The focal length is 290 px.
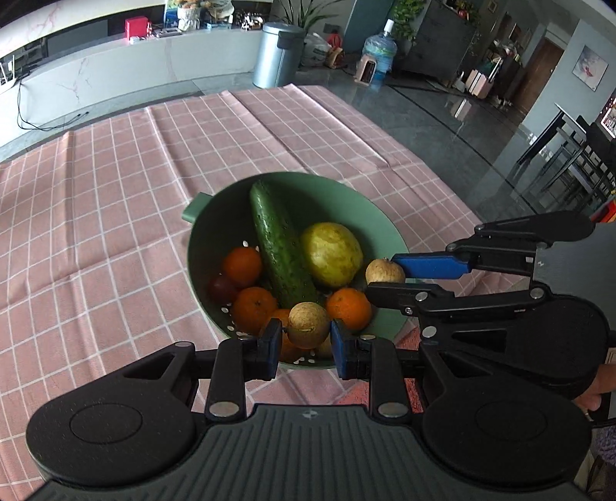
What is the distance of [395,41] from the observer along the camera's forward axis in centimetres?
202.6

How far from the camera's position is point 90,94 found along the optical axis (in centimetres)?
100.9

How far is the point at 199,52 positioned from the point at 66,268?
161.5 centimetres

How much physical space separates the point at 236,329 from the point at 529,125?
4.68 meters

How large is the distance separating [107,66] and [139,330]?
5.153 feet

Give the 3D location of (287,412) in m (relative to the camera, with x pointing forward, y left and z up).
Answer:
(0.057, 0.005, -0.034)

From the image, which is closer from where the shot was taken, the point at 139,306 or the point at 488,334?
the point at 488,334

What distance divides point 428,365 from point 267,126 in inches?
19.01

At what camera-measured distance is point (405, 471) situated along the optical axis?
0.131ft

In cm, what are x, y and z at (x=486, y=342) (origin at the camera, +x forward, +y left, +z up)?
(9.7, -7.1, -3.4)

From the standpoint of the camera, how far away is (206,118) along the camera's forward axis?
0.45 m

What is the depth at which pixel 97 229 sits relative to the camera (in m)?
0.27

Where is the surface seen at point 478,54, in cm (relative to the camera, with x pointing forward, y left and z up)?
(260.8, -225.7, 270.3)

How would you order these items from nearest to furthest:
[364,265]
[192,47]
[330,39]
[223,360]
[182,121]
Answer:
[223,360] → [364,265] → [182,121] → [192,47] → [330,39]

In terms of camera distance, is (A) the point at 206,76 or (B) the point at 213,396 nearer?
(B) the point at 213,396

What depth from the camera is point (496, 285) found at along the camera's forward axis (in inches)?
15.19

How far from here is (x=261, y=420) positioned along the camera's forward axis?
5.5 centimetres

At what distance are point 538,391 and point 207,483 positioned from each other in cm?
8.0

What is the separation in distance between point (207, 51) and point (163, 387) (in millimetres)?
1830

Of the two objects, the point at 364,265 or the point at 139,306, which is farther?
the point at 364,265

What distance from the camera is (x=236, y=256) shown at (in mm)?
258

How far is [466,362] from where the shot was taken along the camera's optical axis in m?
0.08

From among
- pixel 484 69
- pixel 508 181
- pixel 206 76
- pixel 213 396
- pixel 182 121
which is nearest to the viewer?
pixel 213 396
